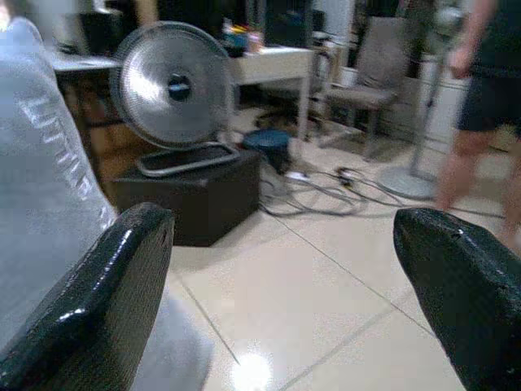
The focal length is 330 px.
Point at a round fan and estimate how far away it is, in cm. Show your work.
Pixel: (171, 85)
Edges: (117, 109), (231, 83)
Span in pixels = sqrt((231 - 117)^2 + (109 - 83)^2) = 117 px
Actual span ≈ 40.7 cm
Distance = focal length * actual span / span in pixels = 330 * 40.7 / 117 = 114.8 cm
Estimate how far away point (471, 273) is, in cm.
6.8
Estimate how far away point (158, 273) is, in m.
0.088
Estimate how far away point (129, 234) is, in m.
0.074
